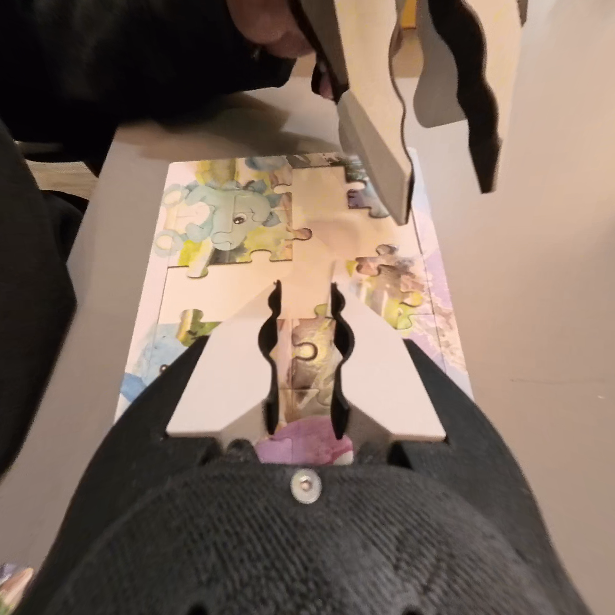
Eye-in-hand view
Prompt: Estimate how far from the lens the board seen at x=233, y=289 is. Tell me briefly.
Response: The board seen at x=233, y=289 sits about 18.5 cm away.

Prompt: What's the camera depth reading for the teal dinosaur seen at x=229, y=216? Tell me briefly.
Response: It's about 20.8 cm away.

Prompt: Depth estimate for the point at x=48, y=438, please. Tell me briefly.
Response: Roughly 15.6 cm from the viewpoint.

Prompt: Which of these is closer to the viewer: the point at x=421, y=307 or the point at x=110, y=167? Tell me briefly.
Response: It's the point at x=421, y=307.

Prompt: The point at x=110, y=215 vs the point at x=504, y=82: is the first one nearer the camera? (yes/no)
Response: no

Prompt: How far does the camera sit from the point at x=342, y=202? Tell me briefly.
Response: I'd estimate 20.7 cm.

